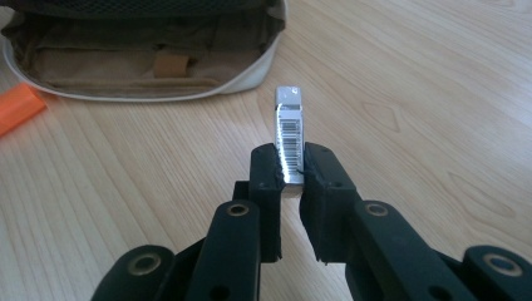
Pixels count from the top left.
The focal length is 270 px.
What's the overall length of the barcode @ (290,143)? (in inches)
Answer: Approximately 0.8 inches.
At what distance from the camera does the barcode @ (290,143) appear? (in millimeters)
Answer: I'd say 96 millimeters.
